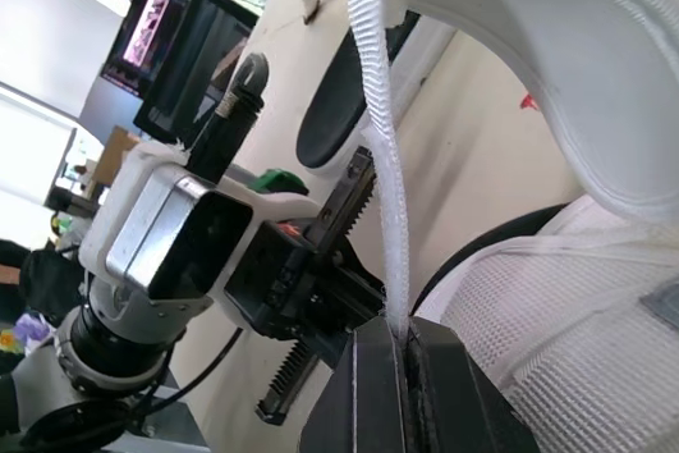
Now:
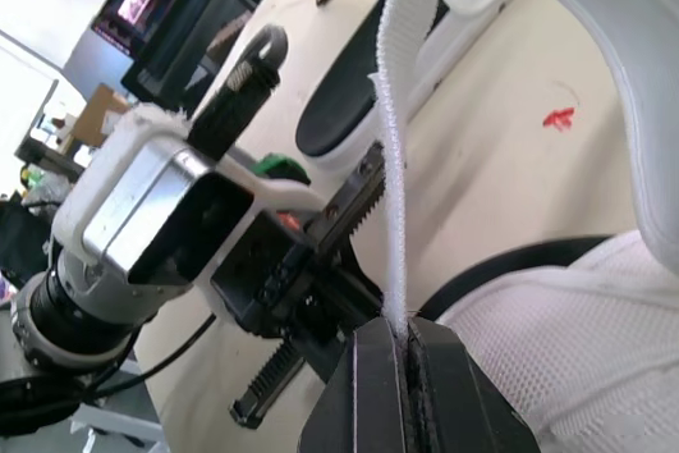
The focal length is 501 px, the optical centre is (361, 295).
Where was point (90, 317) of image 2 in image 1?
[124, 341]
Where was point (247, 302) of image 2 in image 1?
[258, 306]
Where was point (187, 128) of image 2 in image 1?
[185, 157]
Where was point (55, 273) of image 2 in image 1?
[88, 305]
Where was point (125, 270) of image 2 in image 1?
[145, 286]
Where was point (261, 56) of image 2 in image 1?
[245, 84]
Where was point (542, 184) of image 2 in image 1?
[526, 160]
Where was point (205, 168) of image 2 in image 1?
[205, 190]
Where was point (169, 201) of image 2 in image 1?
[176, 222]
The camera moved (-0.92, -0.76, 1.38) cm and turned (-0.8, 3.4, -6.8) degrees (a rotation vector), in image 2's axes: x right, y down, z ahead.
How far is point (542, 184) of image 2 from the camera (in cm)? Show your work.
In image 1: (526, 160)
Lens distortion: small
Without the rotation = (526, 160) rotated by (0.8, -3.4, 6.8) degrees = (509, 174)
Parallax in x = 509 − 542 = -33 px
Pixels from centre = 509 − 361 = 148 px
Depth = (focal length × move right − pixels from centre × move ahead) / parallax = (501 × (-0.92) − 148 × 1.38) / (-33) = (-460.92 − 204.24) / (-33) = -665.16 / (-33) = 20.2 cm
